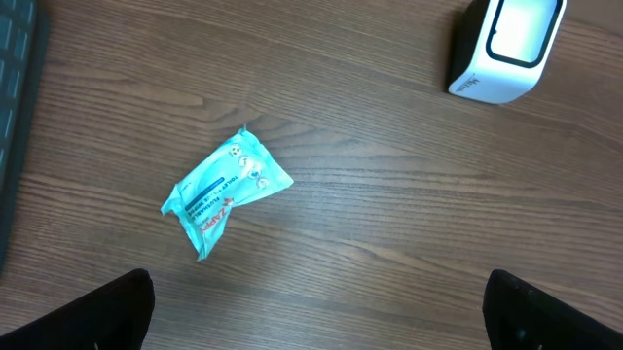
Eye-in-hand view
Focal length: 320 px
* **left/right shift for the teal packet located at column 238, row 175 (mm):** left by 76
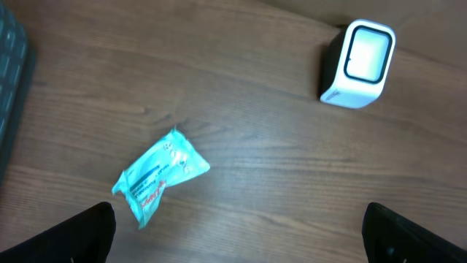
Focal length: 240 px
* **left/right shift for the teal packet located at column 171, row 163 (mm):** left by 90
